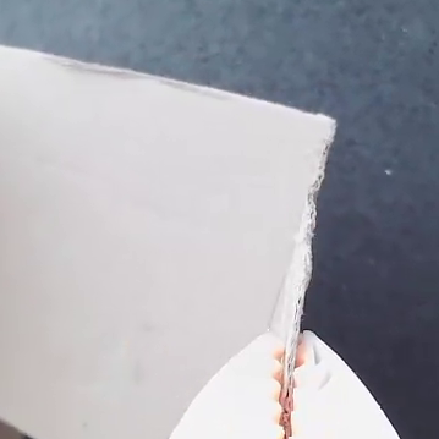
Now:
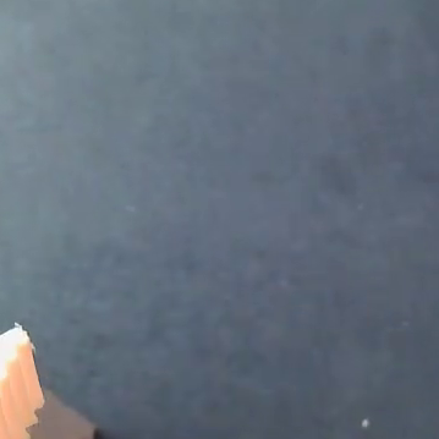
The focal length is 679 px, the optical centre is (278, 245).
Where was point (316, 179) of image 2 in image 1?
out of view
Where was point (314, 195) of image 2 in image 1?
out of view
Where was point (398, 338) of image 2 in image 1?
out of view
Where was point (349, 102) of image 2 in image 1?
out of view
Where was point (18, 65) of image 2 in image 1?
out of view
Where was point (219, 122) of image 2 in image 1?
out of view
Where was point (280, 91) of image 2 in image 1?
out of view
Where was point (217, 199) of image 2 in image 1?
out of view
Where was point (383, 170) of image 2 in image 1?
out of view
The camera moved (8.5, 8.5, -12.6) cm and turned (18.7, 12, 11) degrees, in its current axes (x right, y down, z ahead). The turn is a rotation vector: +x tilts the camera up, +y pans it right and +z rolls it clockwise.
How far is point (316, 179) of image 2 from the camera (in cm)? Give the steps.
Match in image 1: out of view, so can't triangulate
Depth by eye ~ 42.0 cm
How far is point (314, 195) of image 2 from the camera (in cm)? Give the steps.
Match in image 1: out of view, so can't triangulate
Depth by eye ~ 41.4 cm
